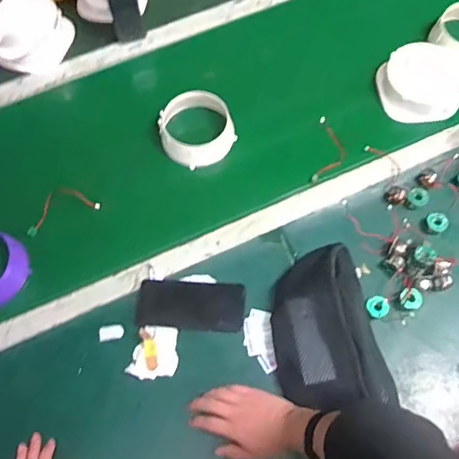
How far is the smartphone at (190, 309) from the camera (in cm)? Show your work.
Opposite edges: (136, 301), (245, 308)
Physical size parallel to the image plane ≈ 16.6 cm
Size in pixels = √((245 − 136)² + (308 − 301)²) = 109 px
Focal length ≈ 500 px
Depth = focal length × physical size ÷ size in pixels = 500 × 16.6 ÷ 109 = 76.1 cm
